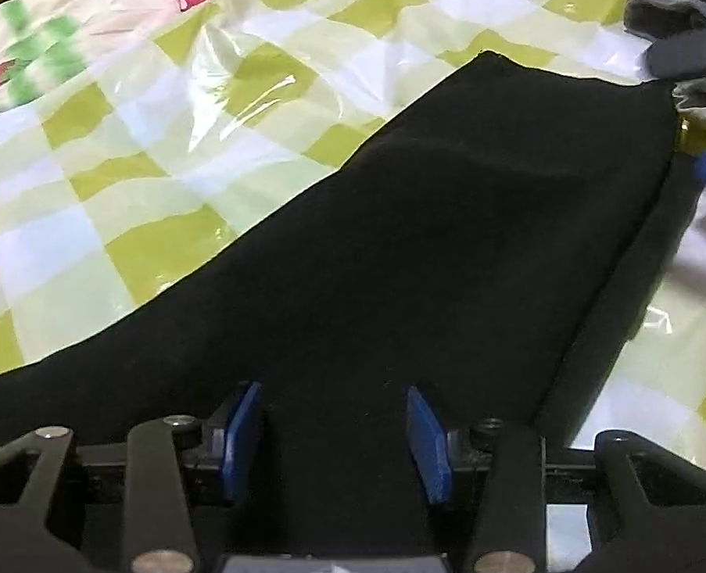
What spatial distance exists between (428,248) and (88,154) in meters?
0.25

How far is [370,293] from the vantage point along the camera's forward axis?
0.622 ft

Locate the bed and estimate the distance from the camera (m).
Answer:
[54, 185], 0.313 m

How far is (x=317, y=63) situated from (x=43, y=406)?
271mm

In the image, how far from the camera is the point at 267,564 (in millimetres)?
62

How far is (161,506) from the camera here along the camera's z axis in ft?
0.24

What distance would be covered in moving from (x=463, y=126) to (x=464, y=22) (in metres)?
0.15

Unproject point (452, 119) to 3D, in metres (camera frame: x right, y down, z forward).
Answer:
(0.046, -0.075, 0.256)

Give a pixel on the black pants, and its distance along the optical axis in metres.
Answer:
[445,248], 0.201 metres

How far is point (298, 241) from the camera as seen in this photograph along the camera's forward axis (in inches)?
8.01

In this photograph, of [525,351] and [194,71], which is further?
[194,71]

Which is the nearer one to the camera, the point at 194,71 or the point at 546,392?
the point at 546,392

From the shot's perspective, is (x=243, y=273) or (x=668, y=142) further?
(x=668, y=142)

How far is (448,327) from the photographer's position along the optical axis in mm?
179

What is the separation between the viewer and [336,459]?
0.494 ft

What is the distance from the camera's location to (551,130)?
24.8cm

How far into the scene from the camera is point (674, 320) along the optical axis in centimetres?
17.4

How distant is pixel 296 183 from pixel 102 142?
0.524 feet

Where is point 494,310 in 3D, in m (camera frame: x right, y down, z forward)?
(0.045, 0.008, 0.182)
